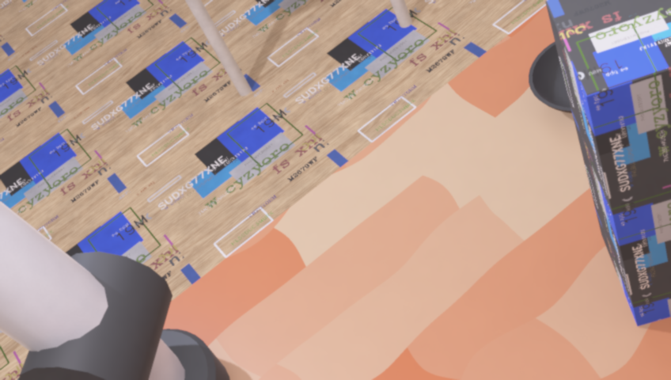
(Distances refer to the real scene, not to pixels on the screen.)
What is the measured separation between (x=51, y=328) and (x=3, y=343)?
4.867ft

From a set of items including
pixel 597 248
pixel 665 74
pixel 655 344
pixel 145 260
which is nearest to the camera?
pixel 665 74

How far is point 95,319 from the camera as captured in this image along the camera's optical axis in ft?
1.94

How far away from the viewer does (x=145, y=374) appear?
2.000 ft

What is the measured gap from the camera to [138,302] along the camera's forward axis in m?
0.61

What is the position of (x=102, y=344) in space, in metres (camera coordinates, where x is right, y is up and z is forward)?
(-0.137, -0.091, 0.588)

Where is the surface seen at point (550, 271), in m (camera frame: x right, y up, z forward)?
(0.143, -0.054, 0.668)

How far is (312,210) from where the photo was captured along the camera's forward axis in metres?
0.78

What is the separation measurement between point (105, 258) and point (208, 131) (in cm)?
154.9

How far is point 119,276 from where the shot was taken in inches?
24.22

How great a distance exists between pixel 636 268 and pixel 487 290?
12.3cm

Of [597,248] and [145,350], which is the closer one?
[145,350]

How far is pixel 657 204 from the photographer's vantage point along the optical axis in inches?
21.11

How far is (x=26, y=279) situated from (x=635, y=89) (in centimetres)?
33.9

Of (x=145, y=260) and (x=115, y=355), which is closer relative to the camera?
(x=115, y=355)

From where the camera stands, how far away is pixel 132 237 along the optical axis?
2.03 meters

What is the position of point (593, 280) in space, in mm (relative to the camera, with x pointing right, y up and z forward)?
(168, -59, 652)

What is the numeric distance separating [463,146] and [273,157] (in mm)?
1292

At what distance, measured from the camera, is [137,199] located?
209.6cm

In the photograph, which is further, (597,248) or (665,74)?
(597,248)

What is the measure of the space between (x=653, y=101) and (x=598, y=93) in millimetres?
29

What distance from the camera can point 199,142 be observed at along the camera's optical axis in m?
2.15

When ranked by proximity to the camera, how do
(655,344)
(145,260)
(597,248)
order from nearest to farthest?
(655,344)
(597,248)
(145,260)
